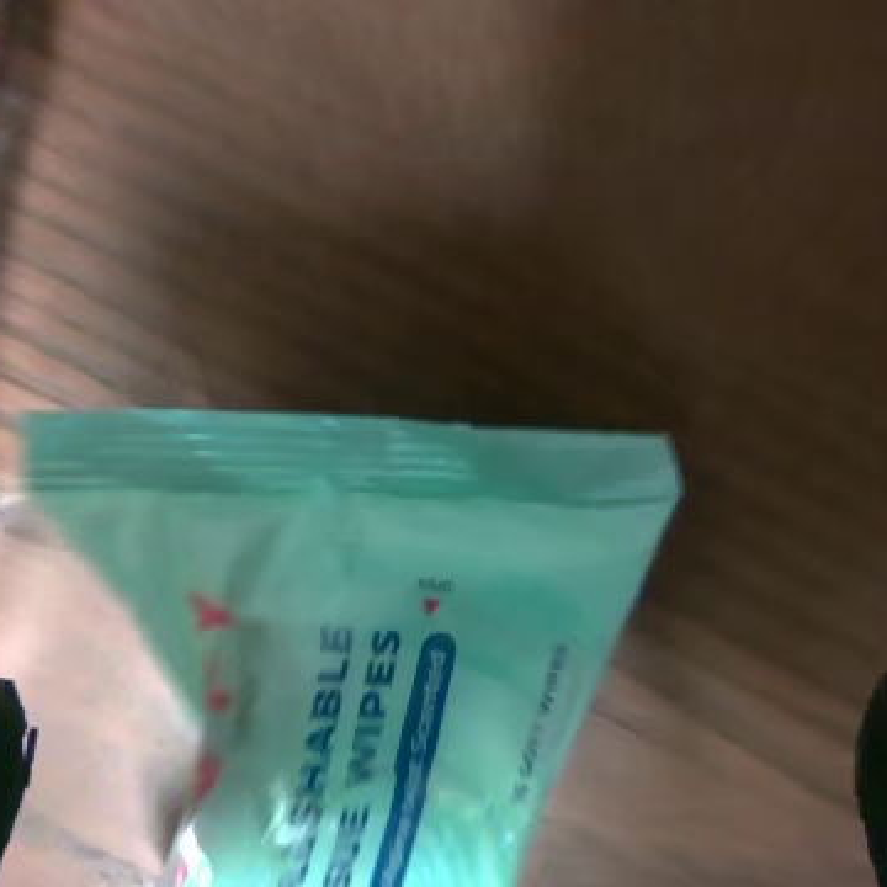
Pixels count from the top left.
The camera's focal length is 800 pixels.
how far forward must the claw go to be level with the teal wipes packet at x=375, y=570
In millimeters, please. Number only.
9
